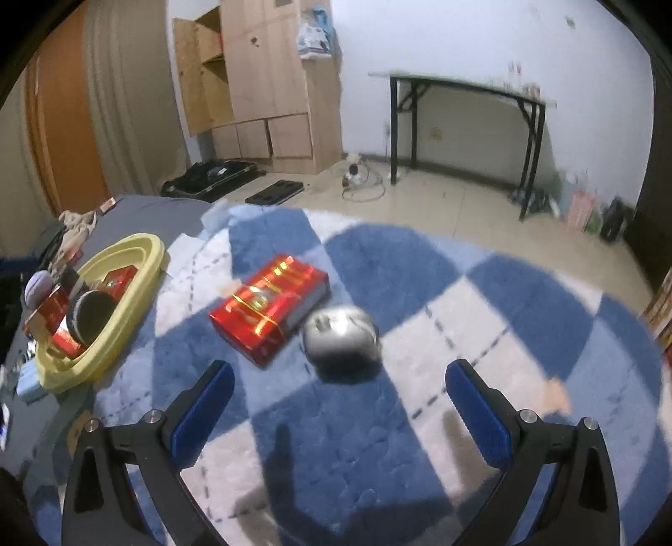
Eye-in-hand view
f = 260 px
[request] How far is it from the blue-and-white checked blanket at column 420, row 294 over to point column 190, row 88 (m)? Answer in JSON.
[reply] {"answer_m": 2.431}
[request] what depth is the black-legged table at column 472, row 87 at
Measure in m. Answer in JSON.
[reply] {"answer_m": 0.896}
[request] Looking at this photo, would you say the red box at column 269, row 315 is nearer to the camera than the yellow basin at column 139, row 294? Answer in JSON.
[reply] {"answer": true}
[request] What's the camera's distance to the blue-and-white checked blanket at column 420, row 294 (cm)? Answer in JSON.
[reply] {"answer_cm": 25.4}
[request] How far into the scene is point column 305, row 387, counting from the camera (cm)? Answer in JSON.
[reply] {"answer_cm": 20.6}
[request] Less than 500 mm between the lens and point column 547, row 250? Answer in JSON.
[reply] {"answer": false}
